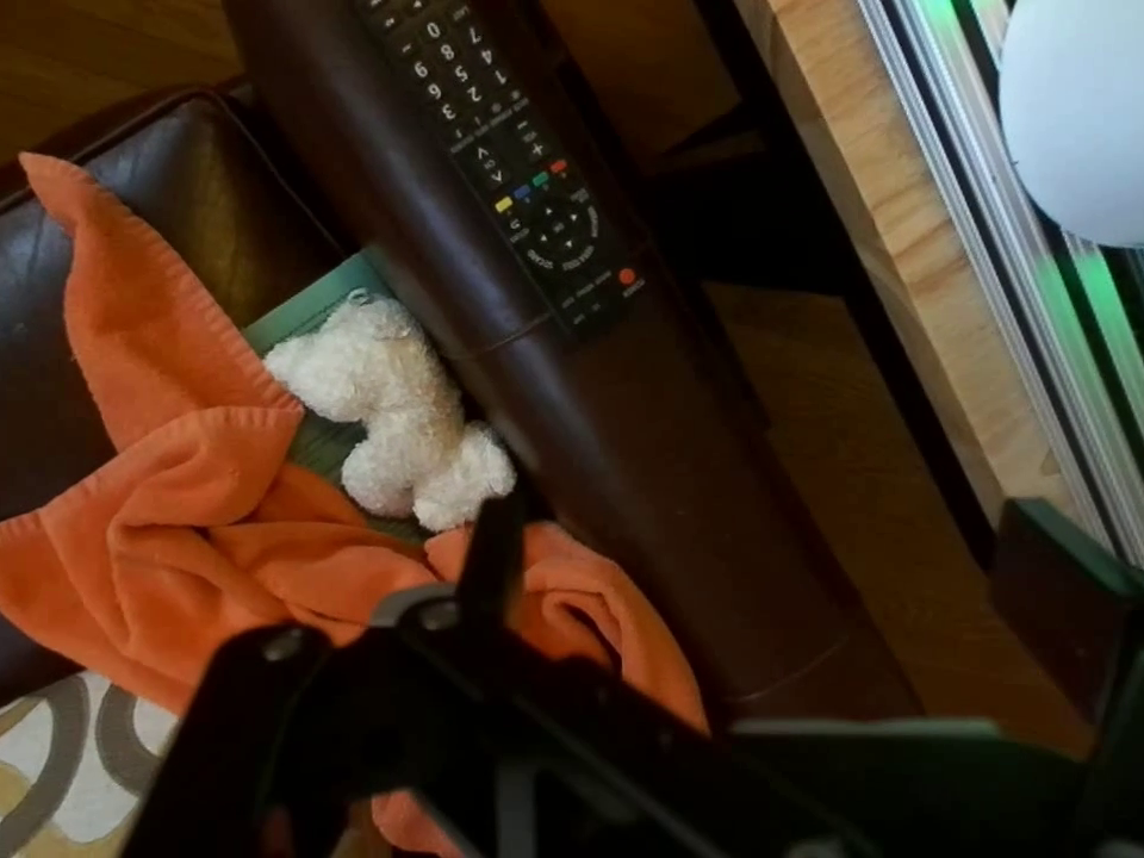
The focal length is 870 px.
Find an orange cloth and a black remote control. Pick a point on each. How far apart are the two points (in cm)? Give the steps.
Orange cloth: at (200, 546), depth ≈ 51.6 cm
Black remote control: at (523, 176), depth ≈ 41.9 cm
Difference across the image ≈ 27.4 cm
Depth difference = 51.6 − 41.9 = 9.7 cm
Distance = √(difference across the image² + depth difference²) = √(27.4² + 9.7²) = 29.1 cm
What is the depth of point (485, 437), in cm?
54.9
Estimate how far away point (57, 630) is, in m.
0.530
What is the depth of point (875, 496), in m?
1.206
